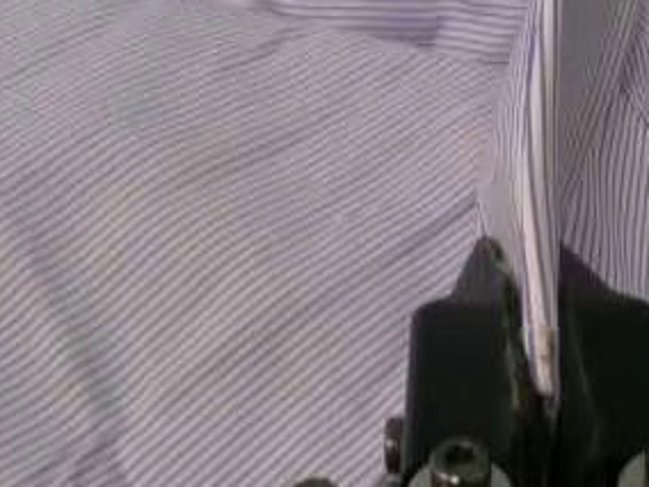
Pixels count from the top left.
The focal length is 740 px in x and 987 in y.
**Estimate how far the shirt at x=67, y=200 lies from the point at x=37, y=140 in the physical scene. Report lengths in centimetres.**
About 1.5 cm, straight-line.

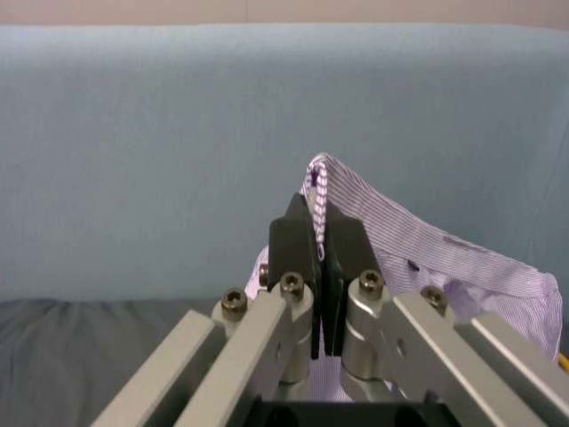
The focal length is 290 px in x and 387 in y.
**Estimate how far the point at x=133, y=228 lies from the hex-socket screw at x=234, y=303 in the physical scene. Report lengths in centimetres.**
About 53.3 cm, straight-line.

